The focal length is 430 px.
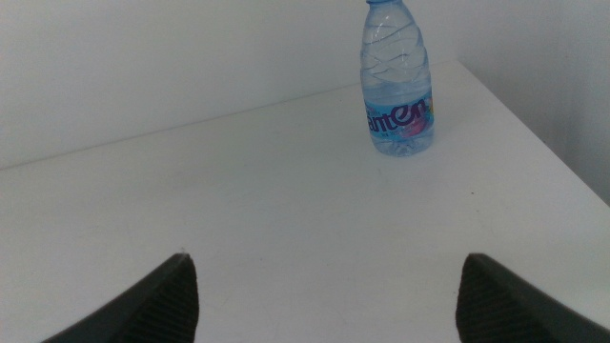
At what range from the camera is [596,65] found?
1.746 feet

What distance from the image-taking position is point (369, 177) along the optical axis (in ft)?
1.38

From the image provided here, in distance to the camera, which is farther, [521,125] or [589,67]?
[589,67]

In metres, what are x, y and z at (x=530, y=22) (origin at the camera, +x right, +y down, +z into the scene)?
(0.315, -0.206, 0.589)

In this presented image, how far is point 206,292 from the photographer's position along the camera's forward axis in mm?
338

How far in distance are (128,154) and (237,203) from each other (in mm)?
240

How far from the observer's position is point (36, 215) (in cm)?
50.6

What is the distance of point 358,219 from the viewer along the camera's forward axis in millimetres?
371

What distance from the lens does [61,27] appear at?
54.8 cm

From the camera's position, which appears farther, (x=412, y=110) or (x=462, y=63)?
(x=462, y=63)

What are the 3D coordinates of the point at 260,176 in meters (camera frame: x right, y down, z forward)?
(-0.042, 0.003, 0.468)

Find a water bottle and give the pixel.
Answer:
[396,81]

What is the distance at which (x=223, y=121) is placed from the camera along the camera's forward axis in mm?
619

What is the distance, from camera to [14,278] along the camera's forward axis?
409mm

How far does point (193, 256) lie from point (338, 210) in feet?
0.44

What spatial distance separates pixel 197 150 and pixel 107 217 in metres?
0.14

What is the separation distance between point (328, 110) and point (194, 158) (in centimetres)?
18.4

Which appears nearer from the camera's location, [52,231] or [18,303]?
[18,303]
